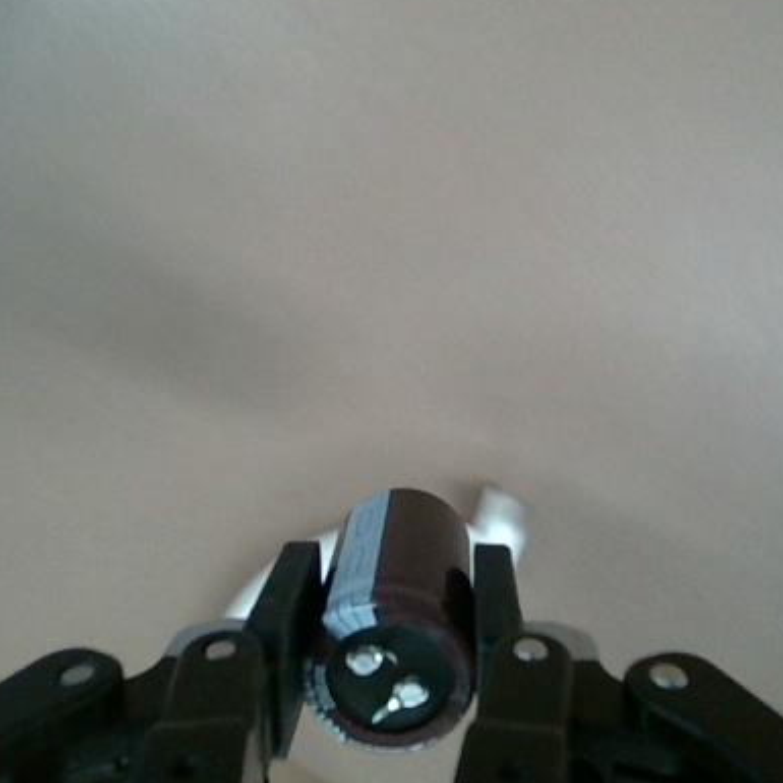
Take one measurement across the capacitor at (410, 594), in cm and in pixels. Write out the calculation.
True size ≈ 4.7 cm
Edge pixels: (374, 744), (434, 497)
Size in pixels = √((434 − 374)² + (744 − 497)²) = 254 px
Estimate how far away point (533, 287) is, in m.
0.272
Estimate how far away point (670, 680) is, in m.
0.108
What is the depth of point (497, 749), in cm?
8.9
